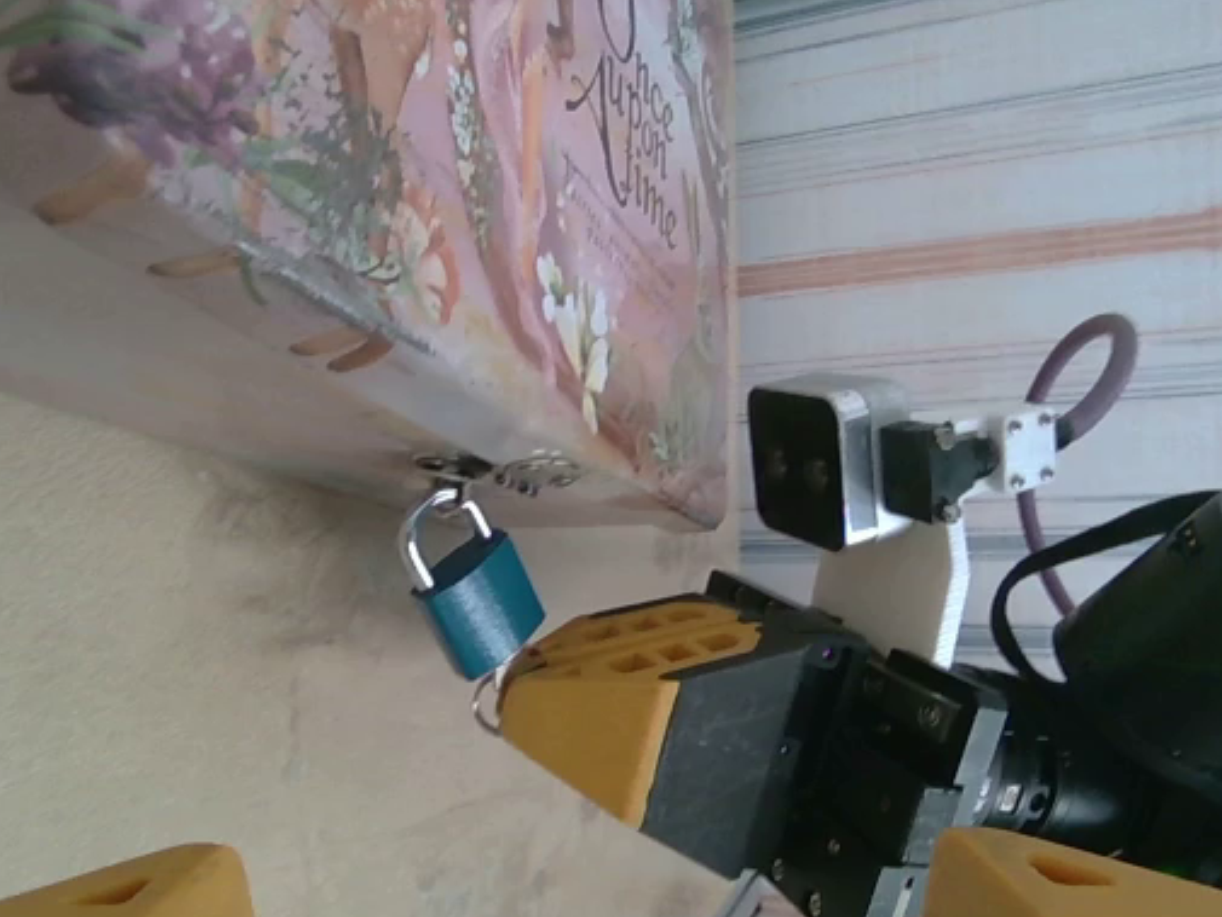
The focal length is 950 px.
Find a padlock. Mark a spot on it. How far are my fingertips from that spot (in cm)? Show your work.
Where the fingertips would meet: pixel (579, 875), depth: about 9.4 cm
Padlock: pixel (480, 603), depth: about 20.0 cm
Ahead = object depth - fingertip depth = 20.0 - 9.4 = 10.6 cm
Right of the fingertips: about -2.0 cm
Down from the fingertips: about -1.9 cm
Total distance = sqrt(ahead^2 + right^2 + down^2) = sqrt(10.6^2 + (-2.0)^2 + (-1.9)^2) = 11.0 cm
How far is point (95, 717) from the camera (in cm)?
17.9
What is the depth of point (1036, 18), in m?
0.723
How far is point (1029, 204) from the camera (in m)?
0.721
